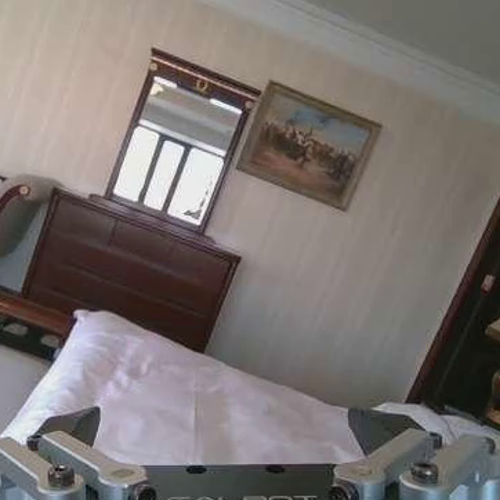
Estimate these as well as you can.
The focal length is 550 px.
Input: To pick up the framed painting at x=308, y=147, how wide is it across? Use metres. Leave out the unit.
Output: 0.785
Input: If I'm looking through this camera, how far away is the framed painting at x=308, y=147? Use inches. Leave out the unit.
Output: 141.8
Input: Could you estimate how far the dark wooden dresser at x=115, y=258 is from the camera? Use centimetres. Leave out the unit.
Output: 321.4
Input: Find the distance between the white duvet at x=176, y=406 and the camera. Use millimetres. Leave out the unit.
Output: 1226
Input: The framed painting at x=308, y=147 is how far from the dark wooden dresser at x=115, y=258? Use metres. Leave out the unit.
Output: 1.492
